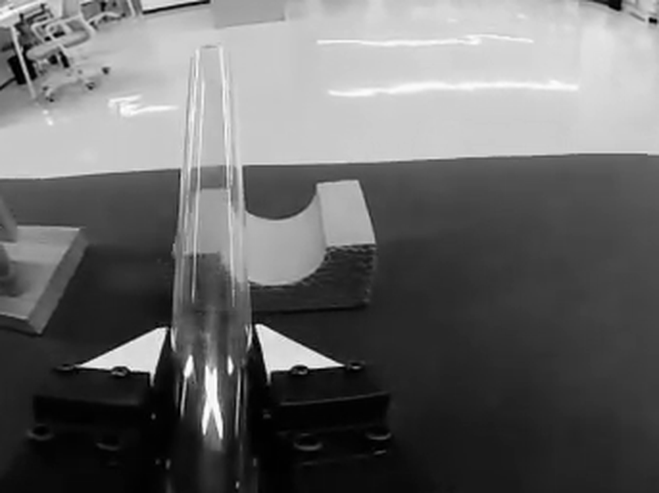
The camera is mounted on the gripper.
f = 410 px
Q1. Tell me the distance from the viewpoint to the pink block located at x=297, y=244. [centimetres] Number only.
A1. 17.1

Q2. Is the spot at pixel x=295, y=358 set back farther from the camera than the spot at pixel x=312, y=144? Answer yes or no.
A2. no

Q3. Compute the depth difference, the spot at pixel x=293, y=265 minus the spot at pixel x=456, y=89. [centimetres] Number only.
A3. -200.6

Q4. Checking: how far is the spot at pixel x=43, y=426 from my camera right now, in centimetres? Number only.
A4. 6.2

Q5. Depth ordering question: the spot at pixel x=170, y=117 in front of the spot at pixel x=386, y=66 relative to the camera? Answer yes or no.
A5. yes

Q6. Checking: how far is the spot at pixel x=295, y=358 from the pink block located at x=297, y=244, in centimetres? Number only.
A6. 8.0

